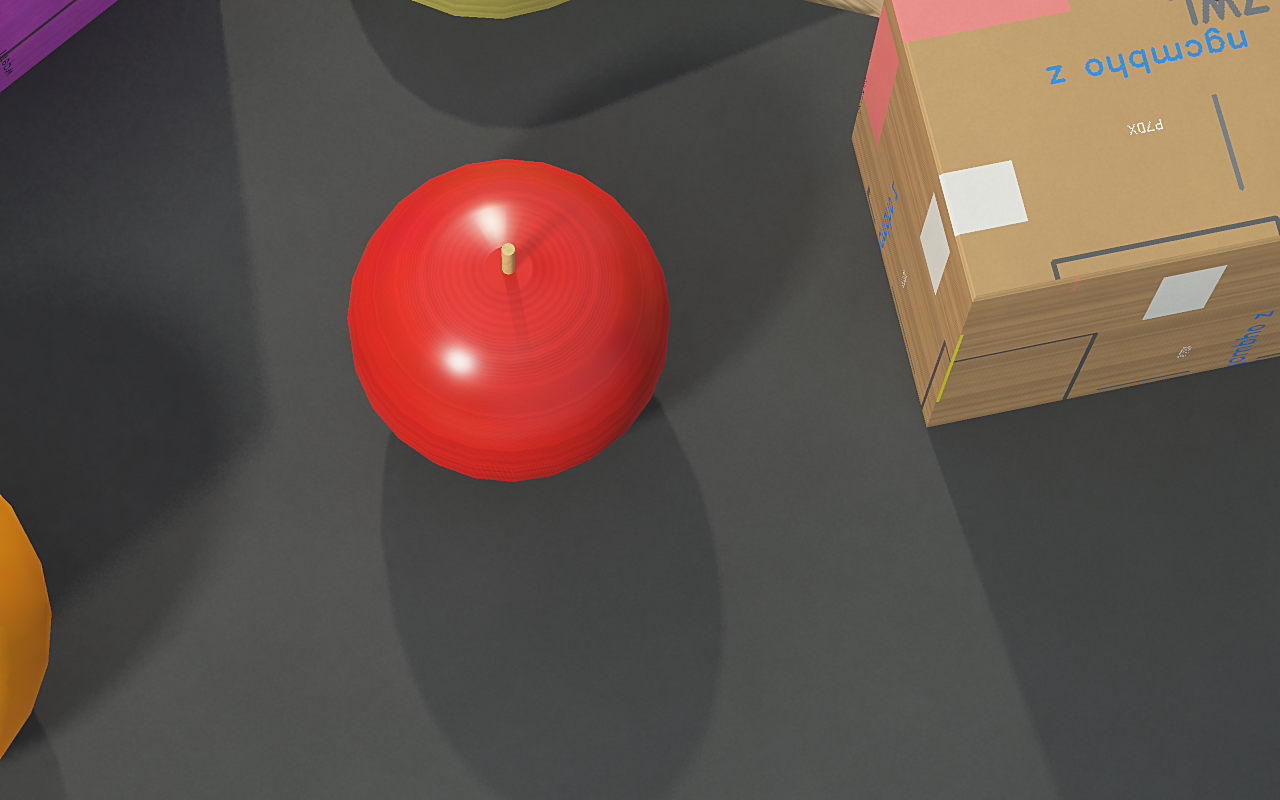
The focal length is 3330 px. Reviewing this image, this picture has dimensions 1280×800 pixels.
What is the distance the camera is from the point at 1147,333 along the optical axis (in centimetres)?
66.5

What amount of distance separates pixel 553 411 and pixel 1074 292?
102mm

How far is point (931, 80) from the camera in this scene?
63.5 centimetres

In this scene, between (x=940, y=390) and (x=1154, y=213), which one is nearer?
(x=1154, y=213)

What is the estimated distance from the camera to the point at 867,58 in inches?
28.38

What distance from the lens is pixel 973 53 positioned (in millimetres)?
637

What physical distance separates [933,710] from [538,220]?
0.425ft

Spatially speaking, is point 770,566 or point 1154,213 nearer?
point 1154,213

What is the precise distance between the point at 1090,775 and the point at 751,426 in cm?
10.0

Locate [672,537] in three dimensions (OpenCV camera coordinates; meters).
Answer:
(0.007, 0.028, 0.685)

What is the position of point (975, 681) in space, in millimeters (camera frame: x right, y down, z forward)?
(68, 57, 678)

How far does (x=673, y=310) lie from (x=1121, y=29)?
4.62 inches

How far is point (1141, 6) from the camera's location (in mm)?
641

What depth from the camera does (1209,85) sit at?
637 millimetres

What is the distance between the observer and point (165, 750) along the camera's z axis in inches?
26.29

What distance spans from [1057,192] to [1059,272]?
16mm

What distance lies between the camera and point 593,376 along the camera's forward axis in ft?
2.111

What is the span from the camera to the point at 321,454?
2.259 ft

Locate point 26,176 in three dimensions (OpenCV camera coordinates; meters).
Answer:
(-0.130, -0.047, 0.706)

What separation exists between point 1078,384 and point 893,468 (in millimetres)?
42
